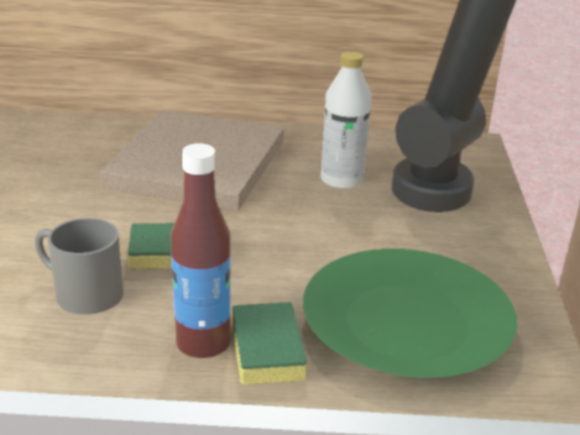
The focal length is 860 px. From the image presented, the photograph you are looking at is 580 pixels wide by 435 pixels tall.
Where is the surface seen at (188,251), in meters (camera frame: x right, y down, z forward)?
(-0.099, 0.033, 0.841)

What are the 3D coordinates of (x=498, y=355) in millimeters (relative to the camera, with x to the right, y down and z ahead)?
(219, 144, 895)

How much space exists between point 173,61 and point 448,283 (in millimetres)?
726

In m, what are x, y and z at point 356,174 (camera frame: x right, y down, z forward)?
(0.096, -0.061, 1.239)

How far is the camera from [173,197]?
119.3 cm

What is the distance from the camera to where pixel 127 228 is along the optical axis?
1.13 metres

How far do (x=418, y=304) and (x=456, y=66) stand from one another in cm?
31.4

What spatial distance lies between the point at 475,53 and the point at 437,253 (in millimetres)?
254

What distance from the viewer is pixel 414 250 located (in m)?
1.06

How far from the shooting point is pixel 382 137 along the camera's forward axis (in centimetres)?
139.1

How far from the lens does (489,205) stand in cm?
121.4

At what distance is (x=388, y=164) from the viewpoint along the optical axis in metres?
1.31

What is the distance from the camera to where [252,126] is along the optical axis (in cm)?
134.9

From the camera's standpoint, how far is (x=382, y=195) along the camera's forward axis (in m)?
1.23

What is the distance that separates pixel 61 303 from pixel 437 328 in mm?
427

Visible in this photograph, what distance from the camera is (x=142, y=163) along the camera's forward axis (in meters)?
1.23
